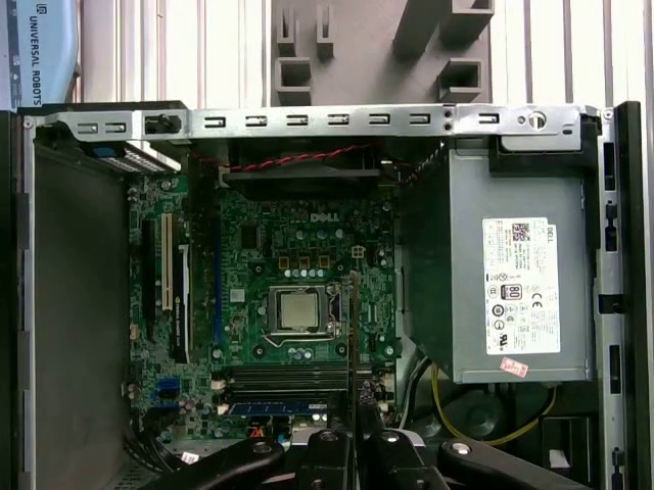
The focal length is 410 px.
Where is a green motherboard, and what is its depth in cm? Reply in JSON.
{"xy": [239, 281], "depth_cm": 37.1}
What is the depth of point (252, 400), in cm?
36.0
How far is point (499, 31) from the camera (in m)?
0.389
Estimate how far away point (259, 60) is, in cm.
38.7
